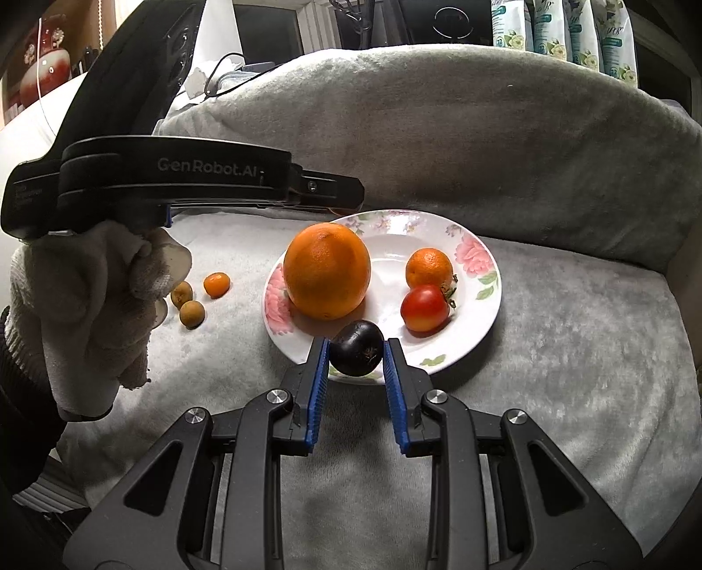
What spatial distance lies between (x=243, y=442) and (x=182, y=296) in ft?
0.791

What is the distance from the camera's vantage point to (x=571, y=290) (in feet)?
0.596

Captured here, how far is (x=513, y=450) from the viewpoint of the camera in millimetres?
51

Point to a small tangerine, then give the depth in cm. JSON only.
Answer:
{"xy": [429, 267], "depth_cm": 18.7}

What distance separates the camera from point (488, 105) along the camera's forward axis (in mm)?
173

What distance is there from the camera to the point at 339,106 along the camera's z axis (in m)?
0.219

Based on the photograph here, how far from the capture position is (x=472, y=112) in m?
0.183

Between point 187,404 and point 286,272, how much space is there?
132 millimetres

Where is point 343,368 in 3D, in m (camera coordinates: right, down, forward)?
(-0.004, 0.041, 0.116)

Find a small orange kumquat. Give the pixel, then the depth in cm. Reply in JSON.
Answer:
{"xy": [216, 284], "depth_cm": 24.8}

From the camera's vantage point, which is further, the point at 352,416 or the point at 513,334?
the point at 513,334

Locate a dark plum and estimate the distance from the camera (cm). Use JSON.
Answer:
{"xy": [356, 347], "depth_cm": 11.4}

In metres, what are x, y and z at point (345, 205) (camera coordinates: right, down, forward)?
(-0.004, -0.038, 0.141)

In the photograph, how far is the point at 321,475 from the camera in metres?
0.120

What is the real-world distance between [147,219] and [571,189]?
0.306 meters

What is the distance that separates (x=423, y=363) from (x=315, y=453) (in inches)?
3.24

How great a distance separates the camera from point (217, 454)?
0.062m

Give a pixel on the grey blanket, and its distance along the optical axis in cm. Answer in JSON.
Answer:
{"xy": [571, 350], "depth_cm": 14.4}

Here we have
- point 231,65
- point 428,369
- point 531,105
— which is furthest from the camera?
point 231,65

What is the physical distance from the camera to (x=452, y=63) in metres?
0.162

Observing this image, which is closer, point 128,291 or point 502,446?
point 502,446

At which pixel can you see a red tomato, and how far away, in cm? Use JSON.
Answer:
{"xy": [424, 308], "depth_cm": 16.8}

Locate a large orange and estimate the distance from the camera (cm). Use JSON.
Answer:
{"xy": [327, 271], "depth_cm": 16.9}
